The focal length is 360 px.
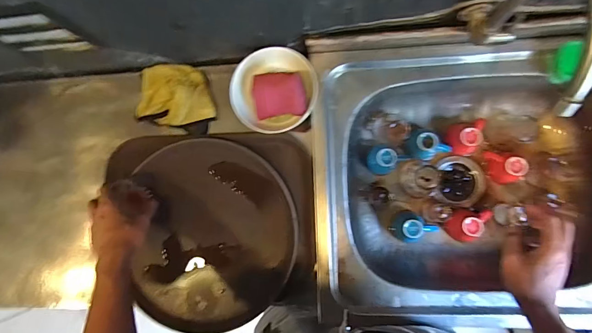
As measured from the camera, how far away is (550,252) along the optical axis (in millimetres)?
480

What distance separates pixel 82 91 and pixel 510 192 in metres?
0.928

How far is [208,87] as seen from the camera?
0.711m

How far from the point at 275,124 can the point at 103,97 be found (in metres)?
0.437

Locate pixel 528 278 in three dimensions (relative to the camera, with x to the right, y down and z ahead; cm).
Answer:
(30.7, 14.7, 47.2)

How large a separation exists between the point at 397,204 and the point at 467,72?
0.942 ft

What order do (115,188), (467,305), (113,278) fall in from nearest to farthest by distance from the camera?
(113,278) → (467,305) → (115,188)

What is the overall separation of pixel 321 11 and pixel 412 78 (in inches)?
9.36

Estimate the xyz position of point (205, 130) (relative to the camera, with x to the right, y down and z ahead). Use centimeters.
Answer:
(-17.6, -7.0, 70.0)

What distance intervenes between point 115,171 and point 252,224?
0.280 m

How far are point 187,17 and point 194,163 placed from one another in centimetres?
26.6

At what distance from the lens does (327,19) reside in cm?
54.3

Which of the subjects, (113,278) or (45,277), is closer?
(113,278)

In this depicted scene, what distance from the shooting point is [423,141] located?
2.282 ft

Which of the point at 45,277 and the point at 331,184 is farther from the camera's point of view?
the point at 45,277

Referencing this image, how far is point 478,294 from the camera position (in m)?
0.610

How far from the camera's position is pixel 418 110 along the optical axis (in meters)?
0.748

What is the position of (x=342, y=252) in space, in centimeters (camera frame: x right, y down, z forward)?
(8.3, 15.3, 63.6)

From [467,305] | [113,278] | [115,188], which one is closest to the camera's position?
[113,278]

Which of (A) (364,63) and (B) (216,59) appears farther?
(B) (216,59)

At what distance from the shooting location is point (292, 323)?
0.660 metres

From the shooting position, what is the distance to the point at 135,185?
2.174 ft

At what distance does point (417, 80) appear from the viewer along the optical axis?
0.667 meters
